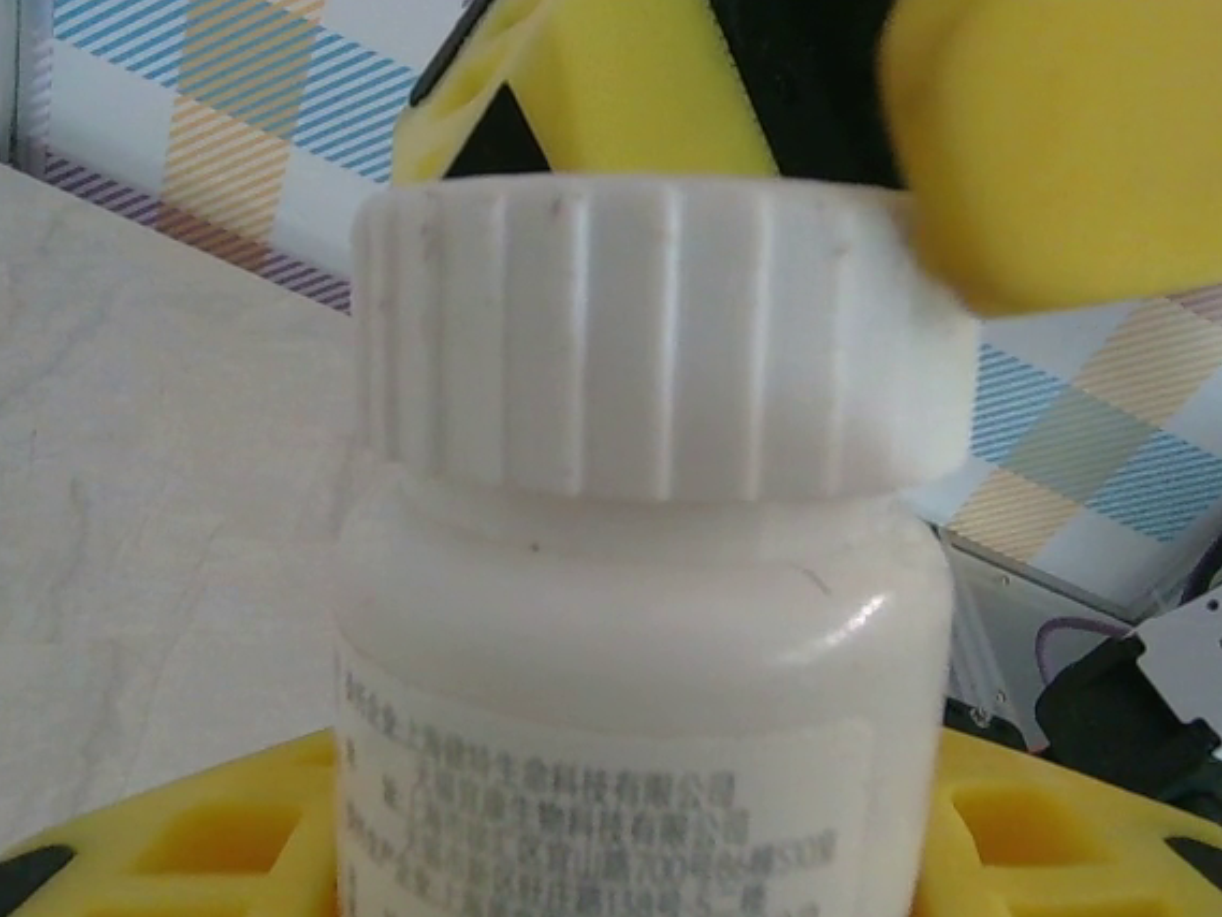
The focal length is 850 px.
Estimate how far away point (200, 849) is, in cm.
6.6
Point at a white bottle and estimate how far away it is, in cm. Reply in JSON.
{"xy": [643, 608], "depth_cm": 4.3}
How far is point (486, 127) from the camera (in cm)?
7.8
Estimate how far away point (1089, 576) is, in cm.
75.0
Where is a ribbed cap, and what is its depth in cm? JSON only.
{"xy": [576, 336], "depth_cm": 3.9}
